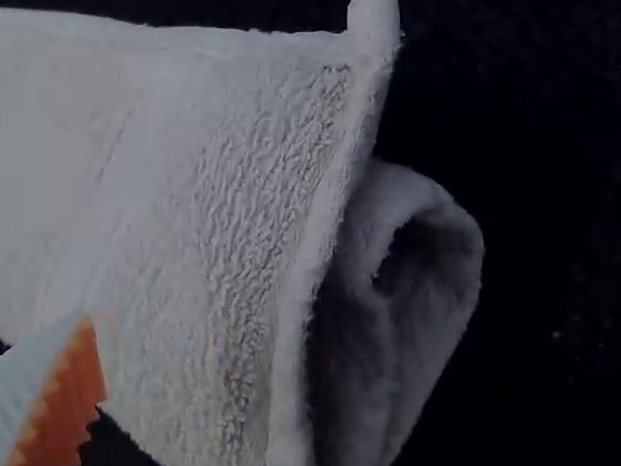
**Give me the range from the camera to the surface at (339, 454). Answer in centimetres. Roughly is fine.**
13 centimetres.

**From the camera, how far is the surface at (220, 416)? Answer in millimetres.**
133 millimetres.

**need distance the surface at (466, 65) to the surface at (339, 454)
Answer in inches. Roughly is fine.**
3 inches.

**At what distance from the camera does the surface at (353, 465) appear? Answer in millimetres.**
130 millimetres.

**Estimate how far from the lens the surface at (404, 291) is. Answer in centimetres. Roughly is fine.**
14 centimetres.

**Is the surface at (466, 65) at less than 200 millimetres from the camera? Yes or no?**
Yes.

